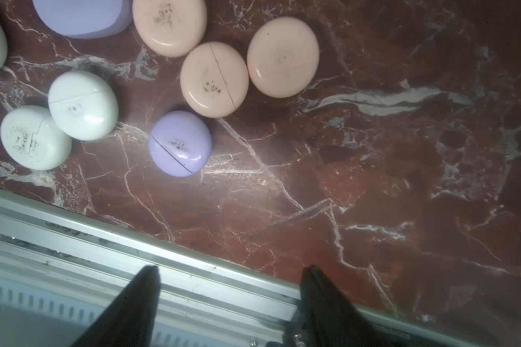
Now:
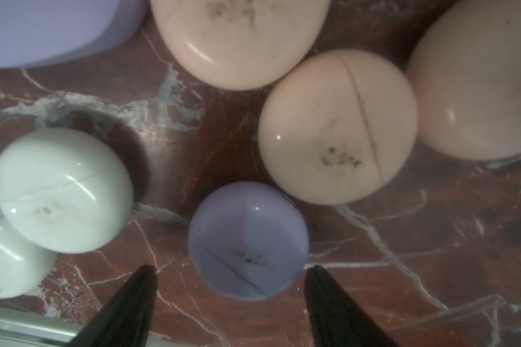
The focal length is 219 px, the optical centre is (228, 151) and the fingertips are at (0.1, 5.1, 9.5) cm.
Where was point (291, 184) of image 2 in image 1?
[194, 104]
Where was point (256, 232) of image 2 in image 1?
[181, 131]
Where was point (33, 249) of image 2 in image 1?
[62, 136]
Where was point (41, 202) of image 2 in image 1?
[72, 103]
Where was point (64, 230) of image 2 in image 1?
[81, 122]
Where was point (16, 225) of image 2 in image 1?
[56, 118]
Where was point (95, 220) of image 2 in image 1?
[98, 118]
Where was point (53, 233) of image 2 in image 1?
[75, 123]
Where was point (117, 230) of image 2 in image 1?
[109, 129]
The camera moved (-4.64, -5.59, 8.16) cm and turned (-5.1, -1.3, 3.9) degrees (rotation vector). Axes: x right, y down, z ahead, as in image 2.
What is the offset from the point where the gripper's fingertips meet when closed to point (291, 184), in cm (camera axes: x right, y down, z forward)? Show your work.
Match in image 1: (194, 104)
Lens distortion: small, but non-square pixels can throw off triangulation
Estimated depth ≈ 7.5 cm
Right of the camera = (x − centre x) × depth ÷ focal length = (291 − 228) × 7.5 ÷ 219 = 2.2 cm
Down from the camera = (y − centre y) × depth ÷ focal length = (184 − 151) × 7.5 ÷ 219 = 1.1 cm
From the fingertips = (right, down, depth) − fingertips = (2.2, 1.1, 7.5) − (0.1, 5.1, 9.5) = (2.1, -4.0, -2.0) cm
Would the fingertips close on that exact spot? no
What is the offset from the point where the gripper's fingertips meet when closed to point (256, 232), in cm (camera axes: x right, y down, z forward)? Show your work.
Match in image 1: (181, 131)
Lens distortion: small
Without the rotation = (181, 131) rotated by (5.1, 1.3, -3.9) degrees = (184, 114)
Disparity in y = 114 − 232 = -118 px
Pixels from centre = 114 − 151 = -37 px
Depth = (focal length × move down − pixels from centre × move ahead) ÷ disparity = (219 × (-5.59) − (-37) × 8.16) ÷ (-118) = (-1224.21 − (-301.92)) ÷ (-118) = -922.29 ÷ (-118) = 7.8 cm
Right of the camera ≈ 1.0 cm
Down from the camera ≈ 2.7 cm
From the fingertips = (right, down, depth) − fingertips = (1.0, 2.7, 7.8) − (0.1, 5.1, 9.5) = (0.9, -2.4, -1.7) cm
Would the fingertips close on that exact spot? no
